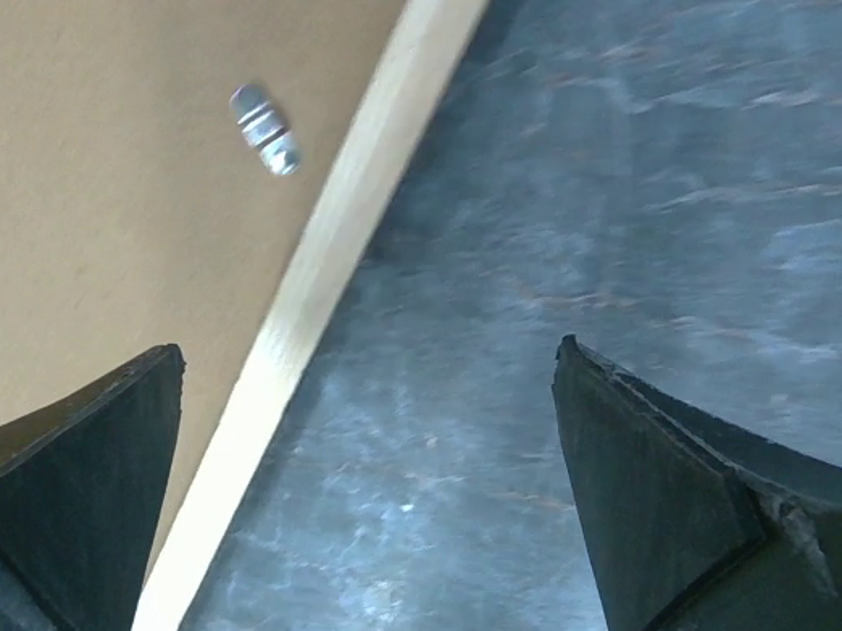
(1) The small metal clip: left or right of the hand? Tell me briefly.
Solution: I'm going with left.
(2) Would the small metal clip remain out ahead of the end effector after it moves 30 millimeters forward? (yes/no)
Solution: Yes.
